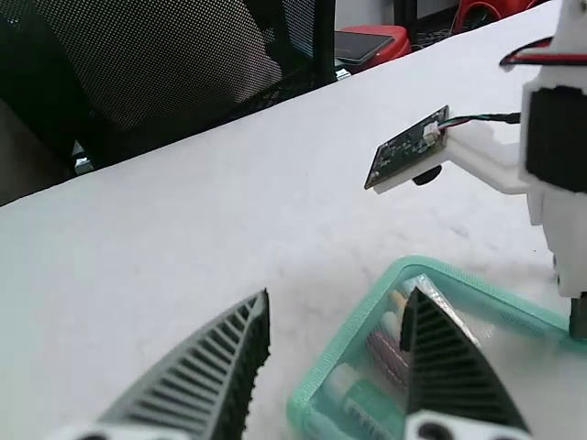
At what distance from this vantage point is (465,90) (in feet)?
1.240

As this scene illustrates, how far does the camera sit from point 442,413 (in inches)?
3.26

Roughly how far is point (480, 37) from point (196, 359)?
0.469 m

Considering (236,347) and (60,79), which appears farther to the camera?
(60,79)

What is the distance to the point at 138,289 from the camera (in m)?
0.311

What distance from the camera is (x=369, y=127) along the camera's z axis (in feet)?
1.233

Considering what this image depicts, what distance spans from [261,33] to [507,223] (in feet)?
1.603

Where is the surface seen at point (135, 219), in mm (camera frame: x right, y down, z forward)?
(-144, -3, 376)

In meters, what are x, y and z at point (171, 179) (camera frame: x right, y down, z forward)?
(-0.122, -0.043, 0.408)

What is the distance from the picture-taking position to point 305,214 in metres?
0.317

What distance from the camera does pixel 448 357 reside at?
9.8 centimetres

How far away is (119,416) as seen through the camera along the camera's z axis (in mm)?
80

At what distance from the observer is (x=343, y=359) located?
0.217m

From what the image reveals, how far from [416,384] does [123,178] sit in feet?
1.344

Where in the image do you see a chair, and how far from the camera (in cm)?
(166, 55), 57.4 cm

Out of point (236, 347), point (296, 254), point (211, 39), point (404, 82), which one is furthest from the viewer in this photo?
point (211, 39)

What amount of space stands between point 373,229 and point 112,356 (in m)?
0.194

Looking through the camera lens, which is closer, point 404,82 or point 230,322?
point 230,322
